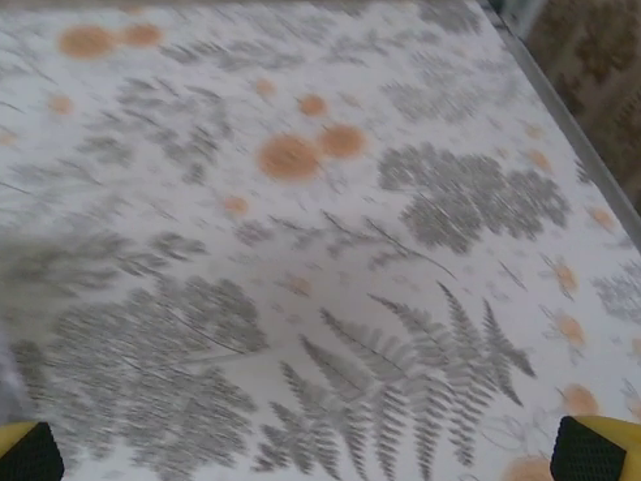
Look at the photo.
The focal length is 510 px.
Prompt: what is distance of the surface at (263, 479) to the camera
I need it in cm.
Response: 22.7

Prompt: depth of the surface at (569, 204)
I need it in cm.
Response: 35.0

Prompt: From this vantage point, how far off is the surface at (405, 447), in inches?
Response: 9.6

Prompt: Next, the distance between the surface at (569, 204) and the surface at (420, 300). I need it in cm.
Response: 14.0

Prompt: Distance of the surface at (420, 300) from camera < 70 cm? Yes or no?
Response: Yes.

